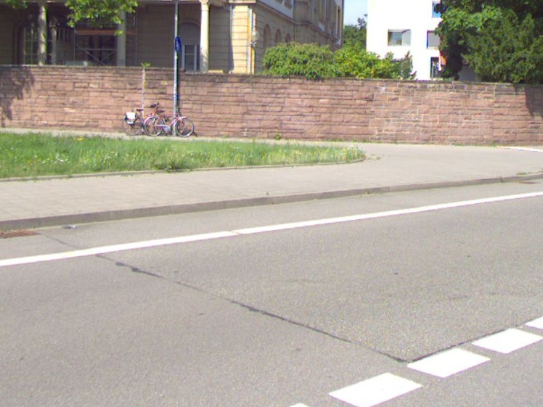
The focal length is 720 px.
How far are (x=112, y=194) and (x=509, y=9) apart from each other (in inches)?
863

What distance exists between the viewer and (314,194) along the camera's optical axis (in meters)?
12.3

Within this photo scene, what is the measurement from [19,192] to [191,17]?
28.2 m

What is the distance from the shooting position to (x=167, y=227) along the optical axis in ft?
29.9

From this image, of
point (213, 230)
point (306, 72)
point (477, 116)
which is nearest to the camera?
point (213, 230)

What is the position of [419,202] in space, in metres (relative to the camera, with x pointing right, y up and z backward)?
(2.45, 0.04, -12.12)

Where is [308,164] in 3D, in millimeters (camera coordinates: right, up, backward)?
(832, 861, -16258)

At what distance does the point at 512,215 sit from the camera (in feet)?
35.2

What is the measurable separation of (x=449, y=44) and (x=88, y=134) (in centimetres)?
4300

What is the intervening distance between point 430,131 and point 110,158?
51.8 feet

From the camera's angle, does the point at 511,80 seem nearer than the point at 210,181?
No

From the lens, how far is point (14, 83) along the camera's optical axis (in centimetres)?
2570

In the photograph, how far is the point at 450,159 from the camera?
64.2ft

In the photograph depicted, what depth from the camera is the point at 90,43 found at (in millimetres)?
39233

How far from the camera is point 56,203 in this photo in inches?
390

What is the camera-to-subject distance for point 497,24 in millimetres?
27137

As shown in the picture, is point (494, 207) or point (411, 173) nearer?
point (494, 207)

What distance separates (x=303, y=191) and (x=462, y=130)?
53.1ft

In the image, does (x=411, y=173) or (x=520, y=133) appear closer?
(x=411, y=173)

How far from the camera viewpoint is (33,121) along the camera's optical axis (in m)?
25.7

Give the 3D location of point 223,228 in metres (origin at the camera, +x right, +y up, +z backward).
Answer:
(-0.60, -0.29, -9.11)

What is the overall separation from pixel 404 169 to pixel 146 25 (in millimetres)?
24865

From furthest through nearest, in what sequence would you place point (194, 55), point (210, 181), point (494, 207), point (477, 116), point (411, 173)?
1. point (194, 55)
2. point (477, 116)
3. point (411, 173)
4. point (210, 181)
5. point (494, 207)
